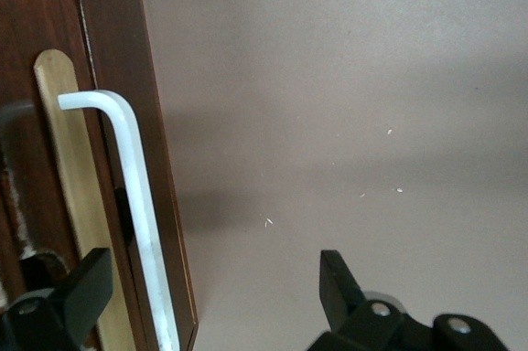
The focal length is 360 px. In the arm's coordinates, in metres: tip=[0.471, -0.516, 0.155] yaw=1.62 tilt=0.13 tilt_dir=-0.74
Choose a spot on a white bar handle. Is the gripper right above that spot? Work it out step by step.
White bar handle: at (108, 101)
Where the gripper would land: (243, 171)
Error right in the image ≈ -0.048 m
Error up in the image ≈ 0.078 m
Image right, in the arm's axes = (cos(yaw), sin(yaw)) = (cos(1.62), sin(1.62)) = (-0.049, 0.999)
Image up, in the arm's axes = (-sin(yaw), cos(yaw)) = (-0.999, -0.049)
Move = error right × image right + error up × image up = -0.048 × (-0.049, 0.999) + 0.078 × (-0.999, -0.049) = (-0.076, -0.052) m
Target = tip + move = (0.471, -0.516) + (-0.076, -0.052) = (0.395, -0.568) m
Distance to move = √((-0.076)² + (-0.052)²) = 0.092 m
Lined up (within 0.02 m)? 0.092 ≥ 0.02, so no
